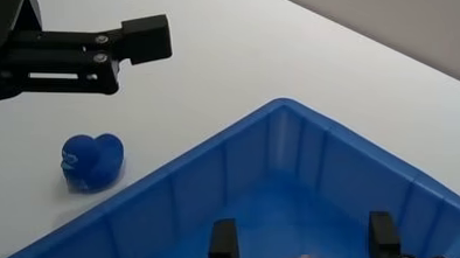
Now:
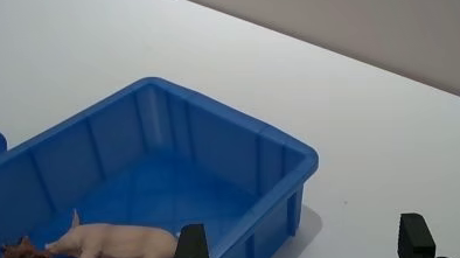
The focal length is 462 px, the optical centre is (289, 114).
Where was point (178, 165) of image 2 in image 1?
[300, 194]
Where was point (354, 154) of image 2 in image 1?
out of view
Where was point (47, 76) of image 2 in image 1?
[152, 73]
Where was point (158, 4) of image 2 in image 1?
[257, 1]
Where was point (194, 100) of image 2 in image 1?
[335, 132]
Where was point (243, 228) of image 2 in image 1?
out of view
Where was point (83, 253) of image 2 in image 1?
out of view
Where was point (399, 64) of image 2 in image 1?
out of view
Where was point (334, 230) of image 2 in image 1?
out of view
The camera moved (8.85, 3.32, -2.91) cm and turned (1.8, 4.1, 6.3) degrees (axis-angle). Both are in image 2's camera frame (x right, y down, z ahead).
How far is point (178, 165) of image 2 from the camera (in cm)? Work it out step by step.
Same point in image 1: (300, 194)
Lens distortion: small
Corrected for the turn = (300, 194) rotated by (-1.8, -4.1, -6.3) degrees = (277, 209)
Disparity in x = 277 − 178 = 99 px
Pixels from centre = 277 − 289 = -12 px
Depth = (focal length × move right − pixels from centre × move ahead) ÷ disparity = (462 × 8.85 − (-12) × (-2.91)) ÷ 99 = (4088.7 − 34.92) ÷ 99 = 4053.78 ÷ 99 = 40.9 cm
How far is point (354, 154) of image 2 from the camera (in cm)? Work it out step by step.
Same point in image 1: out of view, so can't triangulate
Depth by eye ≈ 43.2 cm
